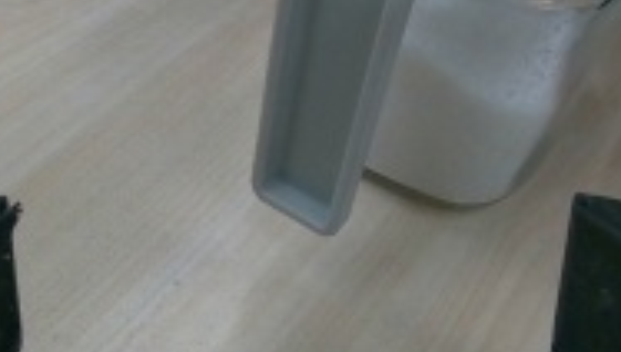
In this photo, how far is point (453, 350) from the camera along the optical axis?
0.17 m

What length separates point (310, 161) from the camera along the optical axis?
0.486ft

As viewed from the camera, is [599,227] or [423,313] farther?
[423,313]

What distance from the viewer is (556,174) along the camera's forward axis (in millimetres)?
207

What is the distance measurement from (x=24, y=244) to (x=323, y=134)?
0.270 ft

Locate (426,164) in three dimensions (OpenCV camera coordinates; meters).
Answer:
(0.028, -0.003, 0.184)

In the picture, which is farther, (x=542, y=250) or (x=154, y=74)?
(x=154, y=74)

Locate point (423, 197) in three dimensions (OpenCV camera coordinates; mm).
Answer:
(29, 6, 196)

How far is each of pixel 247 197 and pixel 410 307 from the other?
1.96 inches

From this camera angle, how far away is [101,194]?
0.18 meters

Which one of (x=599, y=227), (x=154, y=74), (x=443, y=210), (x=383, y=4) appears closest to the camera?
(x=599, y=227)

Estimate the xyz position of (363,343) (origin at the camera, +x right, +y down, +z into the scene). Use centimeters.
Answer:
(1.2, 3.8, 16.6)

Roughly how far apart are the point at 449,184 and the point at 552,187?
0.04 metres

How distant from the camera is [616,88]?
234 millimetres

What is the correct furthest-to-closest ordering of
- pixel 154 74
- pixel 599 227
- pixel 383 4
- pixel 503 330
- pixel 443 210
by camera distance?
pixel 154 74
pixel 443 210
pixel 503 330
pixel 383 4
pixel 599 227

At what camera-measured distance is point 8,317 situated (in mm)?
90

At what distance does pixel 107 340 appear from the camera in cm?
15.8

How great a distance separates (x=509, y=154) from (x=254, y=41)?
0.297ft

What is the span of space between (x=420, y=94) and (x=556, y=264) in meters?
0.06

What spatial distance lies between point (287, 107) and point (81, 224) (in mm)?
68

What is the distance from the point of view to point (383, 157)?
18.7cm

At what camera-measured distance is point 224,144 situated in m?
0.20
